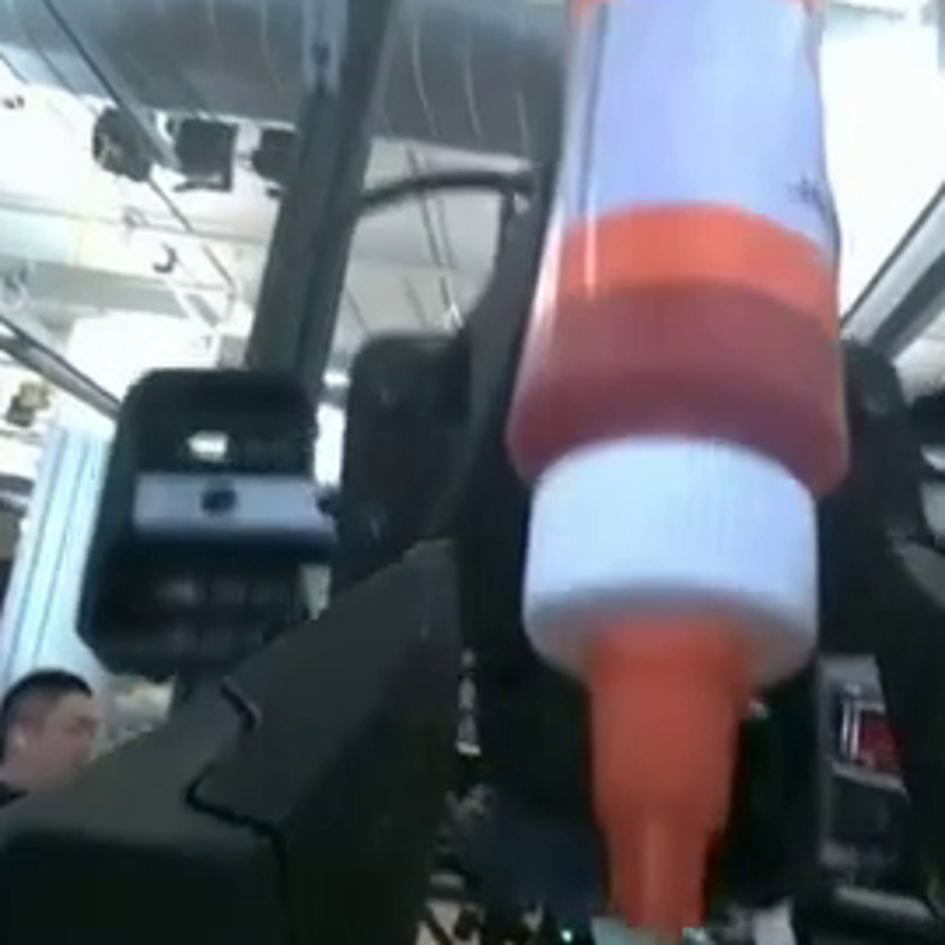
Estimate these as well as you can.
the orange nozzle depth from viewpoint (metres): 0.109
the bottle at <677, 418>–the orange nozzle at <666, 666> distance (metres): 0.025
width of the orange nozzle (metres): 0.013
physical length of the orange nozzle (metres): 0.029
